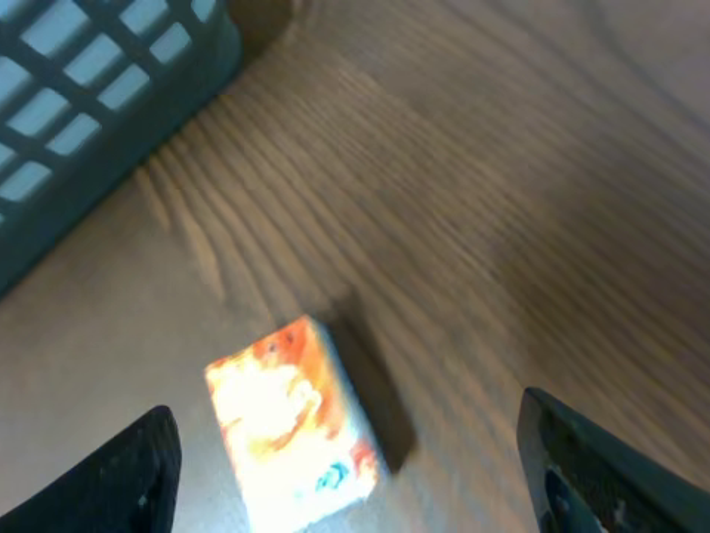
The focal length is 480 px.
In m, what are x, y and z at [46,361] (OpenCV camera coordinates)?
(-0.181, 0.056, 0.273)

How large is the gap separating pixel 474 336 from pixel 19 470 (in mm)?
254

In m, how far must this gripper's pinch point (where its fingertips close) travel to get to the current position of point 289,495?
0.108

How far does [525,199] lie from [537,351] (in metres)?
0.071

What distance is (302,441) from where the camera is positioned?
0.624 ft

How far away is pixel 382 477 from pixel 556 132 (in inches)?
7.02

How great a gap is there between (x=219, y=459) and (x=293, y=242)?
0.371ft

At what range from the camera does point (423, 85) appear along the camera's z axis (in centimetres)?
26.2

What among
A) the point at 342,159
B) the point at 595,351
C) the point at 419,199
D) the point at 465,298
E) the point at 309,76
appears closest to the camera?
the point at 595,351

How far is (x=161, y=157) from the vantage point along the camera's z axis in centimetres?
29.8

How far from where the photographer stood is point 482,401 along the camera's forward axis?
20.4cm

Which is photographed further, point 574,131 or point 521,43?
point 521,43

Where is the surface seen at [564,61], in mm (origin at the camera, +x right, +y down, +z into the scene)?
(105, -103, 244)

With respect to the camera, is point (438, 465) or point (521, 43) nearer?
point (438, 465)

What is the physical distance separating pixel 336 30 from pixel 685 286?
0.755 ft

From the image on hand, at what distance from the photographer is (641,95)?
228 mm

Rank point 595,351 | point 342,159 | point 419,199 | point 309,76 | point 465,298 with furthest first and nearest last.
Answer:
point 309,76
point 342,159
point 419,199
point 465,298
point 595,351

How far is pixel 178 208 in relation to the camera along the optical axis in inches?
11.08

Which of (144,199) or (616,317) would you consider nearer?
(616,317)

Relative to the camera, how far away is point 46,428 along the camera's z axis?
25.9cm

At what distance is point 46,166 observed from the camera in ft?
0.815

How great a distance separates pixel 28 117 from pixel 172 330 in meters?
0.126

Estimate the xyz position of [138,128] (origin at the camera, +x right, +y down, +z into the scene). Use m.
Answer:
(-0.127, -0.081, 0.275)

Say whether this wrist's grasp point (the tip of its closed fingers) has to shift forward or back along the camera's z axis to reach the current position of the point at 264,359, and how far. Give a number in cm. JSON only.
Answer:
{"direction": "forward", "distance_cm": 11.0}

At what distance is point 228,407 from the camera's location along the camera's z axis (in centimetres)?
20.2

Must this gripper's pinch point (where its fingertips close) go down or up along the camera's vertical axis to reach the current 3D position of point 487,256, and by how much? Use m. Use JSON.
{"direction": "up", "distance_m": 0.039}

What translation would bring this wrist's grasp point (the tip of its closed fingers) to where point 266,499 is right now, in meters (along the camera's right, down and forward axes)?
(-0.030, 0.057, 0.092)
